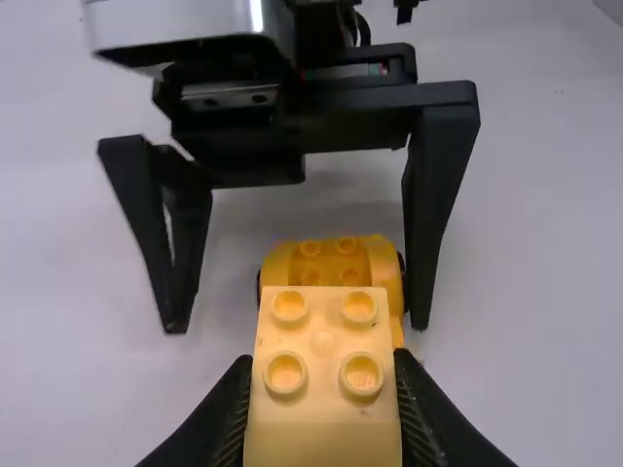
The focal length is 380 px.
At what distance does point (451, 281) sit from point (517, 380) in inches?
1.90

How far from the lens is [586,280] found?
0.167 m

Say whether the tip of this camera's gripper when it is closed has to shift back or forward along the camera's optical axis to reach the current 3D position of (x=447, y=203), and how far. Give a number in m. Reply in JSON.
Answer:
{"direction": "forward", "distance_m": 0.034}

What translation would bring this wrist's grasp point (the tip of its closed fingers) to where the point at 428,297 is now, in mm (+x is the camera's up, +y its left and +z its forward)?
(13, -38, 41)

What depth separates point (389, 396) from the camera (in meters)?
0.080

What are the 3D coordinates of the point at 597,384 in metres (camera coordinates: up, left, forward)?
(-0.055, -0.104, 0.141)

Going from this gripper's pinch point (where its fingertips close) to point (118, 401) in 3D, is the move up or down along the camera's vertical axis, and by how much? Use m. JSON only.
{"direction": "down", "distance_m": 0.035}

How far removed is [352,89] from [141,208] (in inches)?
3.42

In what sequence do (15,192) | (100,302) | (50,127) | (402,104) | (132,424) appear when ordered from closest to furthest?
(402,104) < (132,424) < (100,302) < (15,192) < (50,127)

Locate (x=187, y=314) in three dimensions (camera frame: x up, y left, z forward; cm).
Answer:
(-3.2, 5.6, 15.9)

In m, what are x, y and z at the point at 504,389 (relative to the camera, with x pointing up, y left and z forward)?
(-0.058, -0.071, 0.144)

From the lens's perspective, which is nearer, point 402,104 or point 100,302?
point 402,104

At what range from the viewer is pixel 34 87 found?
342 mm

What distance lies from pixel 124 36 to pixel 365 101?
7.4 centimetres

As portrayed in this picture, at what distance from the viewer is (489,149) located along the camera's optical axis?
22.4 centimetres

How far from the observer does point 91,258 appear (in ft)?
0.686

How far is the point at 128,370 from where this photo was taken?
167mm

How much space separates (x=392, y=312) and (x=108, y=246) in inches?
6.44

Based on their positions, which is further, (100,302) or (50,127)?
(50,127)

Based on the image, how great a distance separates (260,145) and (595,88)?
228 millimetres

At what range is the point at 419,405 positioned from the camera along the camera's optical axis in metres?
0.067

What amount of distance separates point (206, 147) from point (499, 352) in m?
0.148

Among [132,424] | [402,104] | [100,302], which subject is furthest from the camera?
[100,302]

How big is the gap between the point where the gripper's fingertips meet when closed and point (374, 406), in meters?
0.019

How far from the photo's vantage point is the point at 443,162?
0.414 ft

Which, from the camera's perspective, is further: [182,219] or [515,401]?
[182,219]

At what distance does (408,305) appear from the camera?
0.501ft
